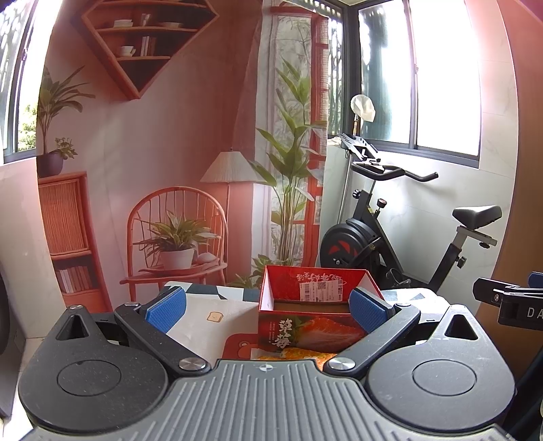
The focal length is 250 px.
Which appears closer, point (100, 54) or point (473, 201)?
point (100, 54)

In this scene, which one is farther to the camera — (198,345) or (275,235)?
(275,235)

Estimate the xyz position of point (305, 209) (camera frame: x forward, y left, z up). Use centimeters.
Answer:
(121.4, -18.8, 9.4)

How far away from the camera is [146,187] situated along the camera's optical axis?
0.836 m

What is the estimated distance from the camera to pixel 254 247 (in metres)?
1.145

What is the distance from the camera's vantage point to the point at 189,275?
102.3 centimetres

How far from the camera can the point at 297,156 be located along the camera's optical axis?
1.111 metres

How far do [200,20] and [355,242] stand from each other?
1357mm

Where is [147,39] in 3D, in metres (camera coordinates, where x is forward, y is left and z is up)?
(0.647, 0.430, 0.682)

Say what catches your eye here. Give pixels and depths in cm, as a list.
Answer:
- patterned table (211, 305): 74.0 cm
- red open-topped cardboard box (311, 305): 74.6 cm
- black exercise bike (380, 238): 125.4 cm

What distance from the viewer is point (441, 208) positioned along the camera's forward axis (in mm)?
1152

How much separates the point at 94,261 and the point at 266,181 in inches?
30.67

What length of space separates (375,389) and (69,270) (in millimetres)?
1052

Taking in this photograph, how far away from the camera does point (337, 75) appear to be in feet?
5.625

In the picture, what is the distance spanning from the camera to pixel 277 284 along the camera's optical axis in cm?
74.7

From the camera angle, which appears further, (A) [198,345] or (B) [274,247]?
(B) [274,247]

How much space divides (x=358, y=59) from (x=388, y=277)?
1664 millimetres

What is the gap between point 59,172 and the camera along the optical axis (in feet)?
2.111
